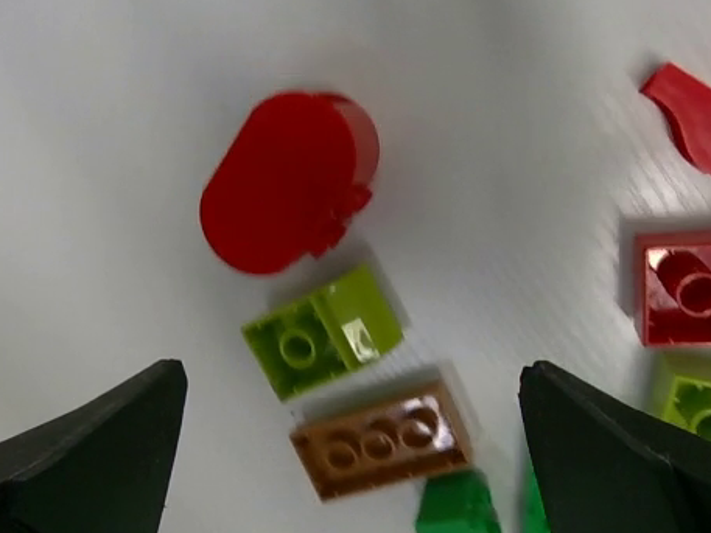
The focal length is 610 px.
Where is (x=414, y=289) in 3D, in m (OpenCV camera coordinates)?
(0.021, 0.009, 0.220)

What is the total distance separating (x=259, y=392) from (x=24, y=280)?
0.378 ft

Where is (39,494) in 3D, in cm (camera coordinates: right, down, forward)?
(-4.2, 3.0, 8.0)

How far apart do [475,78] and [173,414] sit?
13.7 cm

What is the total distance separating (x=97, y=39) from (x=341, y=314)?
0.450 ft

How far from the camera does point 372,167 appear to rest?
20.6 cm

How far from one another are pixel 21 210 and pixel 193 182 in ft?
0.272

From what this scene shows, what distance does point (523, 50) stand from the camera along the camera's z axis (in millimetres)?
191

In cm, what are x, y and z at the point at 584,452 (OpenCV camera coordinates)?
(4.0, 3.3, 10.6)

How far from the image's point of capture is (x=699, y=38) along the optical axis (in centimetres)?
17.8

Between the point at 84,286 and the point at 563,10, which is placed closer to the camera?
the point at 563,10

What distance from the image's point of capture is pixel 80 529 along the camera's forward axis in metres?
0.091

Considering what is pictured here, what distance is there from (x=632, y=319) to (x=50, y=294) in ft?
0.762

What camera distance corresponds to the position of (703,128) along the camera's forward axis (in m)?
0.172

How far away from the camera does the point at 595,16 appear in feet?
0.603

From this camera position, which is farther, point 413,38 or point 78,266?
point 78,266

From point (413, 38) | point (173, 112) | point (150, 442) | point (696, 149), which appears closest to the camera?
point (150, 442)

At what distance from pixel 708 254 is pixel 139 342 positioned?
213mm

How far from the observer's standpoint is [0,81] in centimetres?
24.4

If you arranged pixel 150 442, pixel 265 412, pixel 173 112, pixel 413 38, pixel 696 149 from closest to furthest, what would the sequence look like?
pixel 150 442 → pixel 696 149 → pixel 413 38 → pixel 173 112 → pixel 265 412

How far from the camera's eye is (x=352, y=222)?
0.220 metres

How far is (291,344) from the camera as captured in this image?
21.9 centimetres

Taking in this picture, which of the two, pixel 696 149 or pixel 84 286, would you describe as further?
pixel 84 286
